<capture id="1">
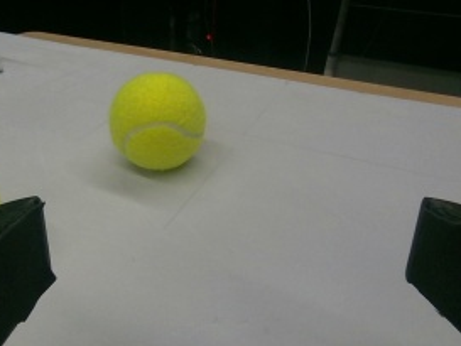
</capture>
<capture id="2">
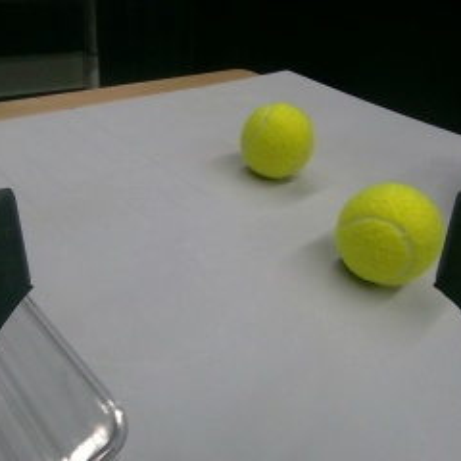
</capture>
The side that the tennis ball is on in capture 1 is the left.
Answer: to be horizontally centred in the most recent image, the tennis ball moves left.
